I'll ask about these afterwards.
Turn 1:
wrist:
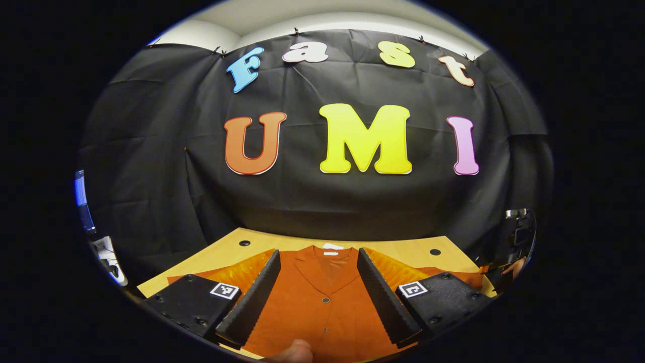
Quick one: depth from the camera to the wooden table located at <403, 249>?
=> about 21.5 in
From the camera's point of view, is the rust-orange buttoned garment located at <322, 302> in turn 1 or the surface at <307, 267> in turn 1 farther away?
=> the surface at <307, 267> in turn 1
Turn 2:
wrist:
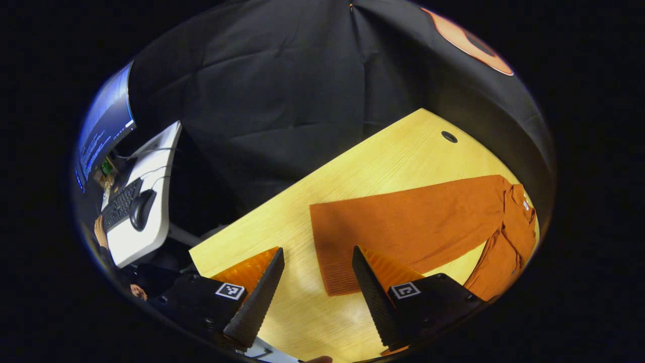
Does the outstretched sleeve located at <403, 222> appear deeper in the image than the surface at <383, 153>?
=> no
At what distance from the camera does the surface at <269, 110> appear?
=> about 19.7 in
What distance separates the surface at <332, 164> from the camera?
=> about 9.4 in
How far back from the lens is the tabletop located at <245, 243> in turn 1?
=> about 25.8 in
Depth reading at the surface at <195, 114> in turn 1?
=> about 23.2 in
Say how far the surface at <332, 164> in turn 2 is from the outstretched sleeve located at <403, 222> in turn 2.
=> about 5.4 in
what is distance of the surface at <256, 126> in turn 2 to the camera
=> about 21.6 in
